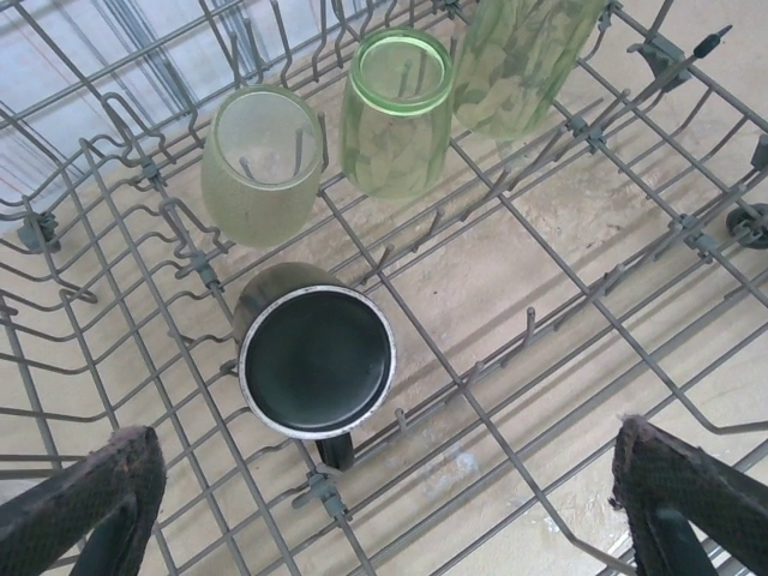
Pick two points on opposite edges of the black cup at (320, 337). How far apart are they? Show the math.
Actual span ≈ 7.8 cm
Opposite edges: (267, 425), (350, 288)
Span in the image = √((350 − 267)² + (425 − 288)²) = 160 px
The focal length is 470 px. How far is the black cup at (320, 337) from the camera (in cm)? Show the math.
Distance = focal length × actual span ÷ span in the image = 470 × 7.8 ÷ 160 = 22.9 cm
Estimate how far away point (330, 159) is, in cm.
41.9
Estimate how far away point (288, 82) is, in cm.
46.2
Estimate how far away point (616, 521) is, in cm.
29.5
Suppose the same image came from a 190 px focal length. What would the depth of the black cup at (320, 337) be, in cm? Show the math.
Distance = focal length × actual span ÷ span in the image = 190 × 7.8 ÷ 160 = 9.3 cm
